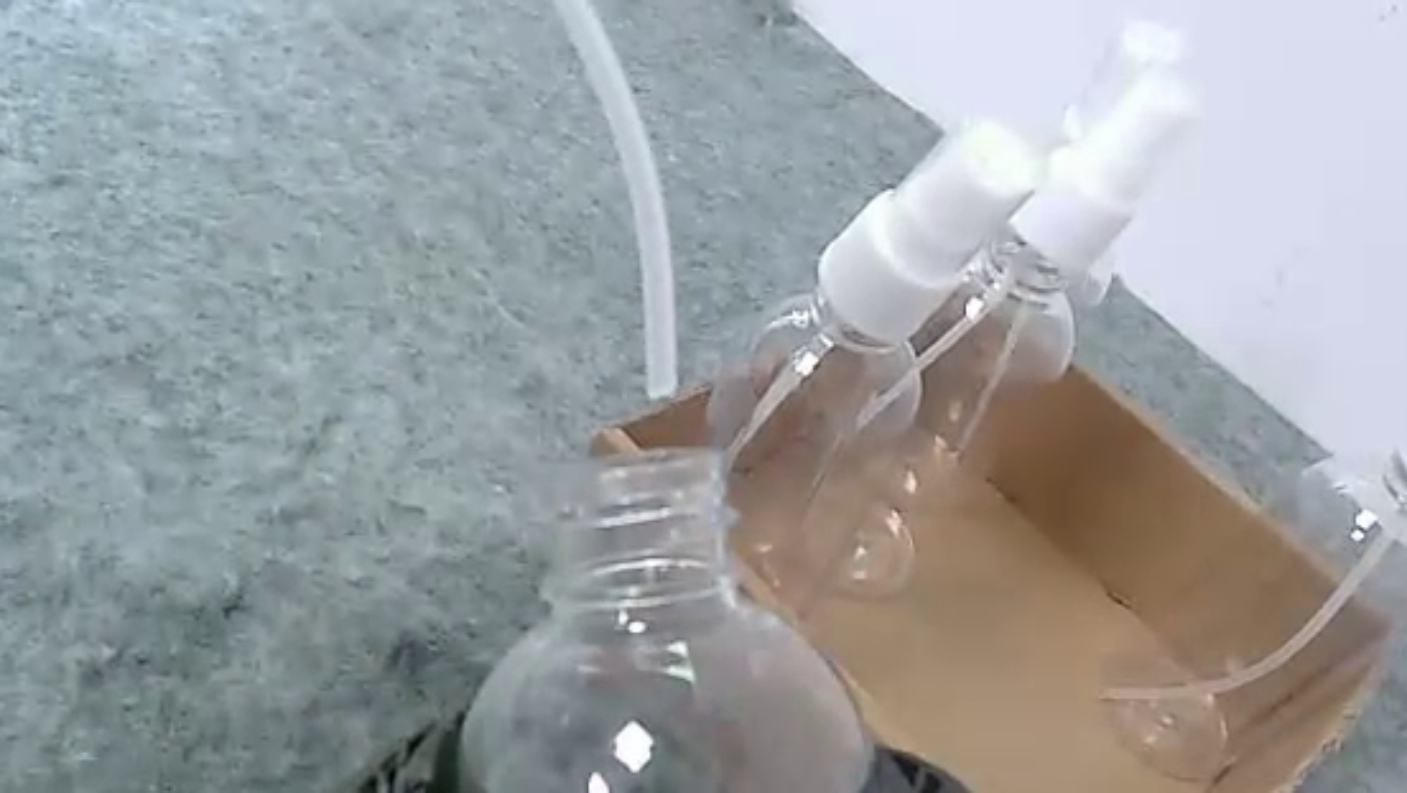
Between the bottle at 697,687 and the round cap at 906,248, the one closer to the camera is the bottle.
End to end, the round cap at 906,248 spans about 4 centimeters.
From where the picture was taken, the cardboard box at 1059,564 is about 36 centimeters away.
